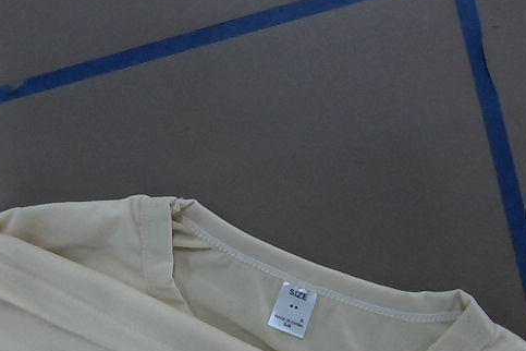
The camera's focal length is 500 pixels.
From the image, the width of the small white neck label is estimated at 2 centimetres.
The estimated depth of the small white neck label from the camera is 28 centimetres.
